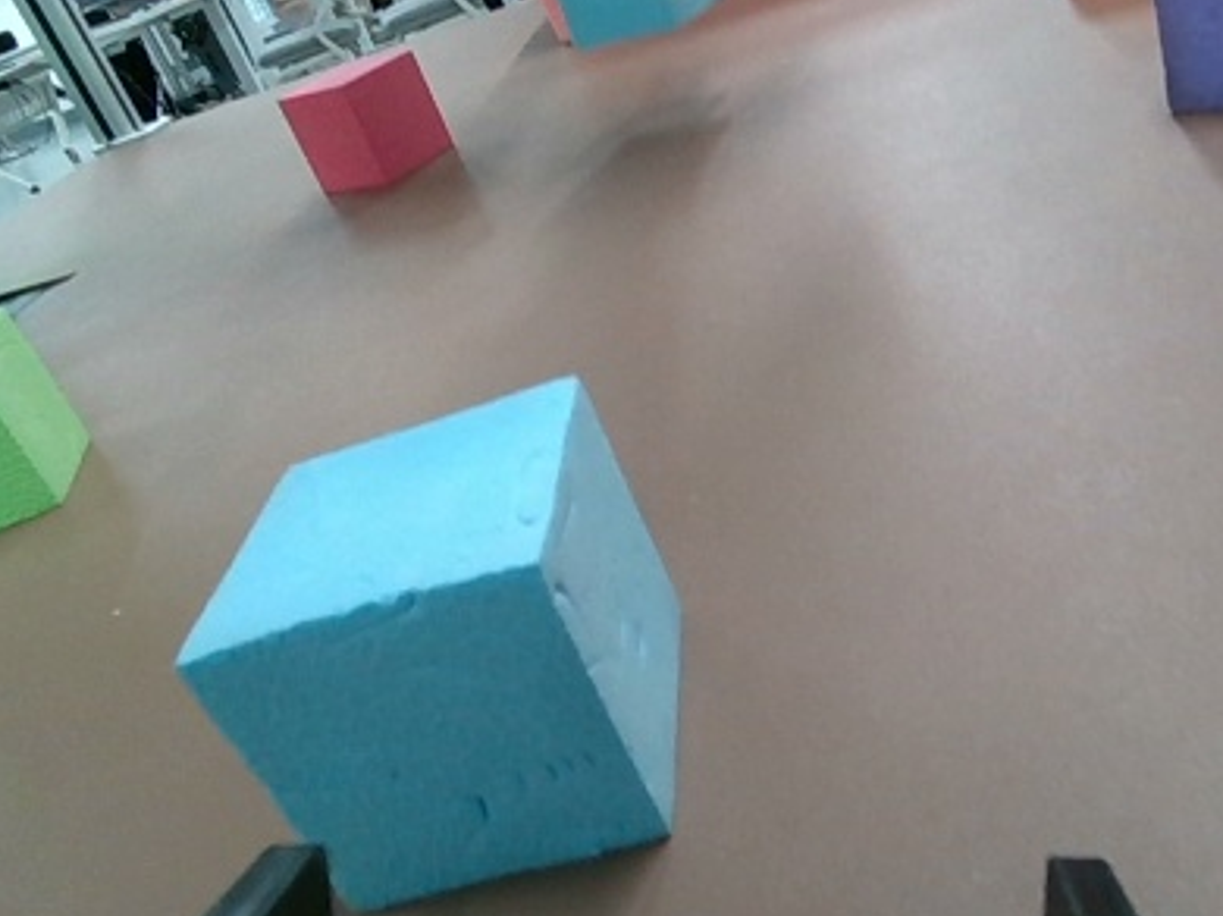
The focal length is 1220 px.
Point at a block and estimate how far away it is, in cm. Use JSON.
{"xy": [434, 650], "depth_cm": 18.1}
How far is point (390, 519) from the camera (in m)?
0.198
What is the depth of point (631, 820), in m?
0.201
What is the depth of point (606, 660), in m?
0.194
